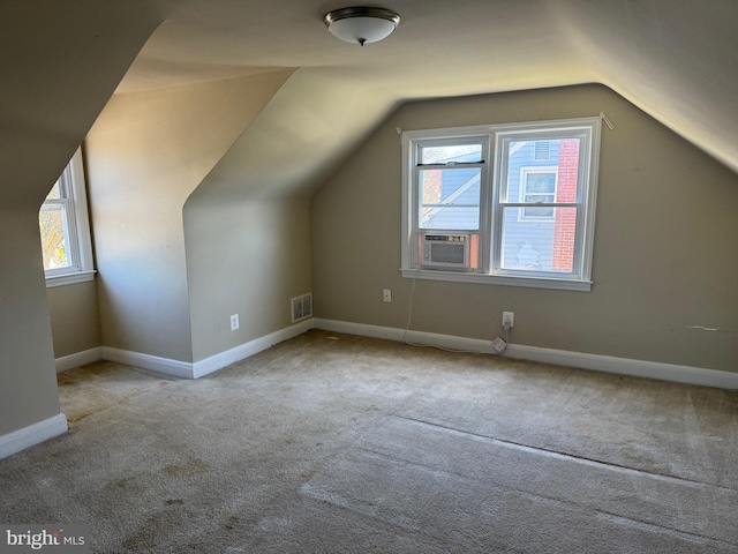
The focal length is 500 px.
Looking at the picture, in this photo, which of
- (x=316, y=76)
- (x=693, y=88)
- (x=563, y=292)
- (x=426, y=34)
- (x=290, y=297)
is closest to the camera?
(x=693, y=88)

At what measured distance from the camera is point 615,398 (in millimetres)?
3193

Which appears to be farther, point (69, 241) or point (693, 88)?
point (69, 241)

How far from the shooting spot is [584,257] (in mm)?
3666

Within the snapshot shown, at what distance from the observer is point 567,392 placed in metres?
3.29

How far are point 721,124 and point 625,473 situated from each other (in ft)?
5.21

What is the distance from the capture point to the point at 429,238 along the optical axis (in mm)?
4238

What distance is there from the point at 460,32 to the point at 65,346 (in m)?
3.54

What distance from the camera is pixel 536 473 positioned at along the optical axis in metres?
2.36

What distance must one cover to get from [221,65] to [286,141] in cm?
79

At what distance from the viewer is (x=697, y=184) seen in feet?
10.7

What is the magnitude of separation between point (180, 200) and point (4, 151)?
1.21 m

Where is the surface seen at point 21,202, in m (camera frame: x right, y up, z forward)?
(-1.76, 0.38, 2.51)

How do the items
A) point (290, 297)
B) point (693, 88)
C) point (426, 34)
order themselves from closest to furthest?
point (693, 88), point (426, 34), point (290, 297)

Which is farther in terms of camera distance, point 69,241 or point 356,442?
point 69,241

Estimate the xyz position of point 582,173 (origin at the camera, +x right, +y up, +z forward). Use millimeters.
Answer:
(1550, 748, 3605)

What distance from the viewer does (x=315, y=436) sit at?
272 centimetres

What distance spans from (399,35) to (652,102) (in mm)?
1384

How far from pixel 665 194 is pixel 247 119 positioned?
2.81m

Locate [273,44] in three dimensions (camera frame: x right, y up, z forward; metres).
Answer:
(-0.46, 1.12, 2.40)

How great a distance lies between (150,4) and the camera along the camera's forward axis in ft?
6.00

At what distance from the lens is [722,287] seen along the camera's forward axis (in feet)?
10.8

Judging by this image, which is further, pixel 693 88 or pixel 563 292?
pixel 563 292
